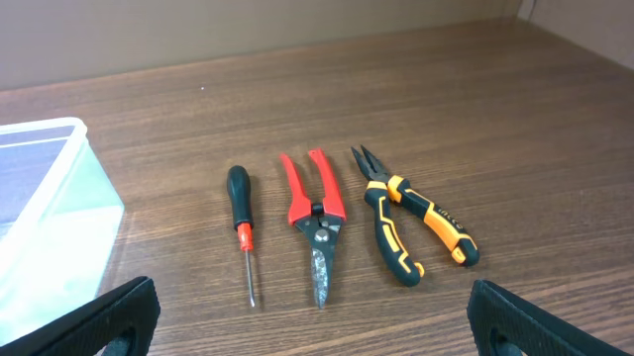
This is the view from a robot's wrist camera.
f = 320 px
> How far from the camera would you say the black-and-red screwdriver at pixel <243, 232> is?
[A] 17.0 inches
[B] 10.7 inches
B
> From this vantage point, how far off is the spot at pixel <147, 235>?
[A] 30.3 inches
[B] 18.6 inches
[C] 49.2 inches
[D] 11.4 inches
D
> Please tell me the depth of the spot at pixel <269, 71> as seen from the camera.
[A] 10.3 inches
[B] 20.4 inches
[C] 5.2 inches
B
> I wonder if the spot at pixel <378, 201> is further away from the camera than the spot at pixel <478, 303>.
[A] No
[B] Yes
B
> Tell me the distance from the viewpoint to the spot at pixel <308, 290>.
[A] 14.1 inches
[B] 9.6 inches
B
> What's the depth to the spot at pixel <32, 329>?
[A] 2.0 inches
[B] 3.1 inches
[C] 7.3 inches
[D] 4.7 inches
C
